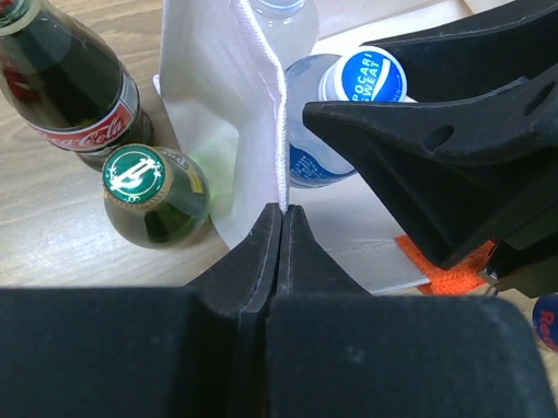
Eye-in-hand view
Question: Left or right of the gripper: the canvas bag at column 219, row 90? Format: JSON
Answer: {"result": "left"}

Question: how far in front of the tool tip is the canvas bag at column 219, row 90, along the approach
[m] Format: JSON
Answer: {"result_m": 0.076}

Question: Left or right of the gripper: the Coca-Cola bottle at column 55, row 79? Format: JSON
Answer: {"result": "left"}

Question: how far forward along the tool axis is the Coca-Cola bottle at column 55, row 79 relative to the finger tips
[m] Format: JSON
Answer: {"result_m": 0.060}

